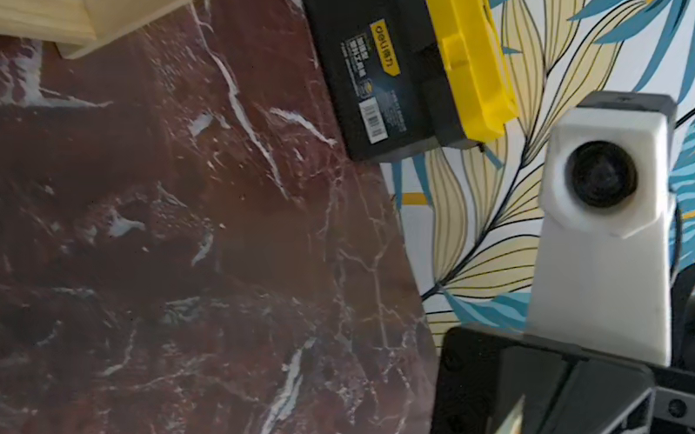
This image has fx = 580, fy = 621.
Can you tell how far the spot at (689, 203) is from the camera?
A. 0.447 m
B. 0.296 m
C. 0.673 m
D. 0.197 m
C
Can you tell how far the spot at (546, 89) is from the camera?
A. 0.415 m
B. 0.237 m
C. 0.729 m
C
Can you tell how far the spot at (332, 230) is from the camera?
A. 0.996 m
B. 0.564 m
B
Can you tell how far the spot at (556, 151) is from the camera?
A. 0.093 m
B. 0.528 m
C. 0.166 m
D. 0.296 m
C
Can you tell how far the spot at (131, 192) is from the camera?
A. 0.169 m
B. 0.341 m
B
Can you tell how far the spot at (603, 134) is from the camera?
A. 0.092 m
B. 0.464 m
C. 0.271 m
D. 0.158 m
D
